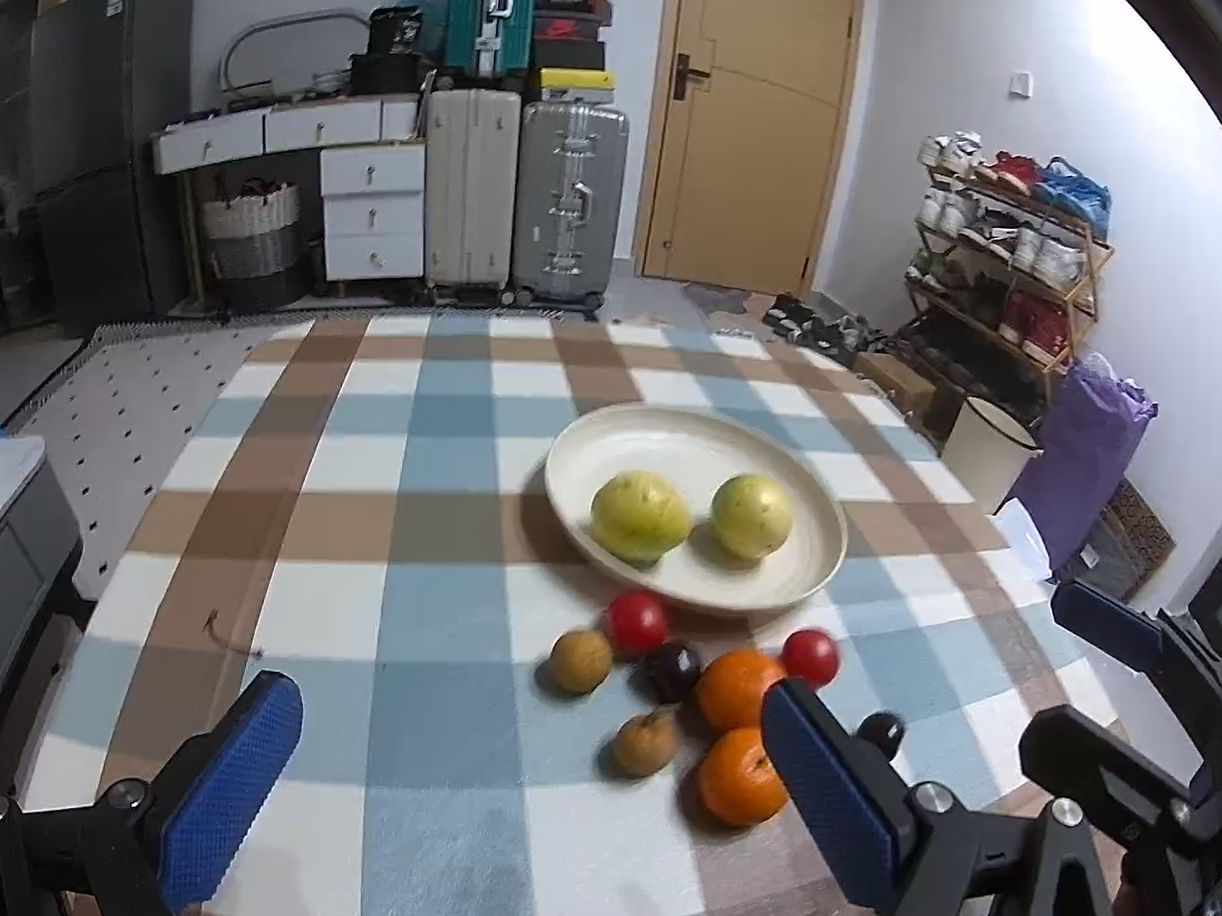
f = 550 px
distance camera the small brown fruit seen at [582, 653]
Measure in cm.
29.1 centimeters
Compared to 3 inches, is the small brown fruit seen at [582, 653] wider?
no
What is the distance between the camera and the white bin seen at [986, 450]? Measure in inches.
48.6 inches
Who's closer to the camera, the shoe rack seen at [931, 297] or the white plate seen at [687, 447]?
the white plate
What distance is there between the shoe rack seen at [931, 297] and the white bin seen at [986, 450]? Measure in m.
0.874 meters
